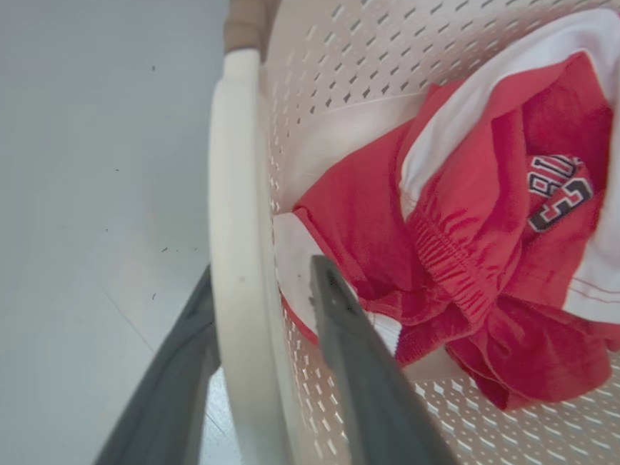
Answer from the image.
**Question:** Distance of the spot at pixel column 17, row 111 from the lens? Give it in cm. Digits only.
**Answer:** 20.3

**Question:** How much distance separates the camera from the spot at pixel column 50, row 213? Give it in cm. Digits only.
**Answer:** 21.2

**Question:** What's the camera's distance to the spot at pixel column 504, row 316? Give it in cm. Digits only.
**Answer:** 20.0

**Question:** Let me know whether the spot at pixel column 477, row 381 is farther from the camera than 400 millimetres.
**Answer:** no

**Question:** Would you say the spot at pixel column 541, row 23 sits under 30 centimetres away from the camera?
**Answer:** yes

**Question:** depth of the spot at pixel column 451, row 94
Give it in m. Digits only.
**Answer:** 0.178

